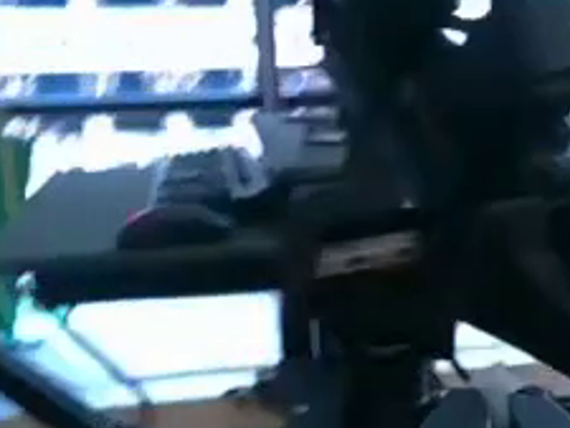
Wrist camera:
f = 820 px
What is the depth value of the point at 100,26?
[A] 316 centimeters
[B] 494 centimeters
[C] 203 centimeters

[A]

Is distance camera to the point at 510,6 smaller than 45 centimeters?
[A] Yes
[B] No

[A]

From the camera, how far is the point at 51,64?
[A] 318 centimeters
[B] 679 centimeters
[C] 1451 centimeters

[A]

what is distance between the point at 95,132 and the point at 72,84
[A] 19 centimeters
[B] 9 centimeters
[C] 37 centimeters

[A]

Camera-to-point at 125,307 range?
[A] 144 centimeters
[B] 94 centimeters

[B]

Camera-to-point at 95,132 range?
[A] 324 centimeters
[B] 709 centimeters
[C] 1551 centimeters

[A]

Between the point at 510,6 and the point at 46,64, how far is it?
[A] 306 centimeters
[B] 67 centimeters
[C] 655 centimeters
[D] 143 centimeters

[A]

